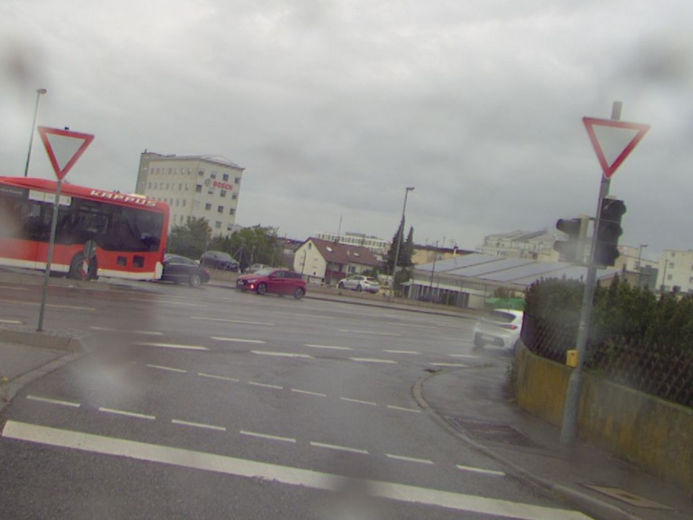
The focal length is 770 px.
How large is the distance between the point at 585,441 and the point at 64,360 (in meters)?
6.89

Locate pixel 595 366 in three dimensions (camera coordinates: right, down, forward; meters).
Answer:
(3.29, 1.37, 10.91)

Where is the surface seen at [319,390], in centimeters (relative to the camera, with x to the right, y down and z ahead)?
(-43, 185, 1142)

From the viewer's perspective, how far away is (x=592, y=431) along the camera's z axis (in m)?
10.7

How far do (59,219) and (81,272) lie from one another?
2.48 meters

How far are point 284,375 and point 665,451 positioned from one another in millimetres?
5717

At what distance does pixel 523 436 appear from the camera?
13.1 metres

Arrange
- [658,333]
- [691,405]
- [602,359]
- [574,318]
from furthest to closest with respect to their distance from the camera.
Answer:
[574,318] → [602,359] → [658,333] → [691,405]

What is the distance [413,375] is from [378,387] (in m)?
3.22

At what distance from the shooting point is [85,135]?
430 inches

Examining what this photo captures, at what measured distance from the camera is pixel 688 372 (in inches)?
361

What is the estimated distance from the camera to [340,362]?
16.3m

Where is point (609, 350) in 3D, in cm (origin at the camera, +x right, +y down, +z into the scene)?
(344, 115, 1082)

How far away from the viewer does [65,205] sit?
2499cm

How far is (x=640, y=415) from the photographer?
965 centimetres

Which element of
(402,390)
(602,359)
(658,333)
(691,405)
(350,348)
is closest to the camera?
(691,405)

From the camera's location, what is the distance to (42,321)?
13516 mm

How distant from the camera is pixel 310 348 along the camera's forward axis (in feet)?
58.3

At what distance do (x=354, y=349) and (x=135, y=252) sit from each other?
36.3 ft

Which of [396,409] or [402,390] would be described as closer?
[396,409]

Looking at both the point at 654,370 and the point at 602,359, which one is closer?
the point at 654,370

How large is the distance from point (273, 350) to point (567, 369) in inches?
249
